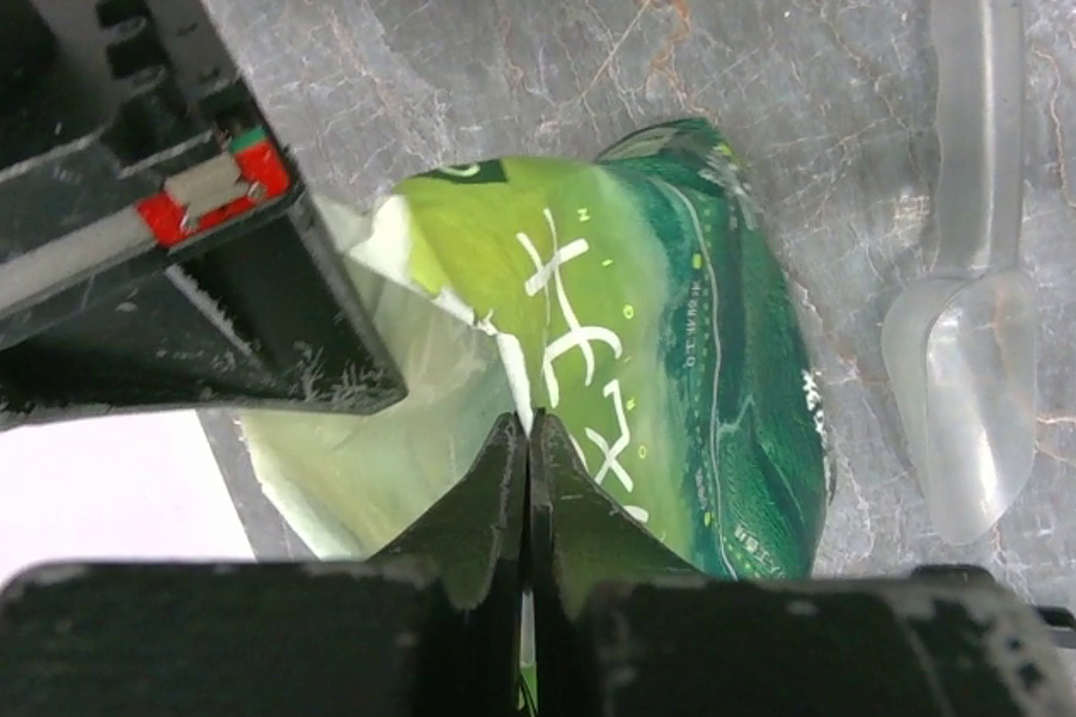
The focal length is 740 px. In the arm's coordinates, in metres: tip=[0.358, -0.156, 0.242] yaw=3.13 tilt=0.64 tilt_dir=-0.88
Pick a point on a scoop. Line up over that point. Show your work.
Scoop: at (961, 324)
Where the gripper would land: (594, 360)
Gap right in the picture ≈ 0.098 m
Gap up in the picture ≈ -0.047 m, after correcting for the viewing angle (in raw pixels, the point is above the landing spot)
Picture right, in the arm's axes = (cos(yaw), sin(yaw)) = (cos(3.13), sin(3.13)) = (-1.000, 0.012)
Picture up, in the arm's axes = (-sin(yaw), cos(yaw)) = (-0.012, -1.000)
Move = gap right · picture right + gap up · picture up = 0.098 · (-1.000, 0.012) + (-0.047) · (-0.012, -1.000) = (-0.097, 0.048) m
Goal = tip + move = (0.358, -0.156) + (-0.097, 0.048) = (0.261, -0.108) m
Distance to move = √((-0.097)² + 0.048²) = 0.108 m
Lined up to begin with (within 0.02 m)? 0.108 ≥ 0.02, so no
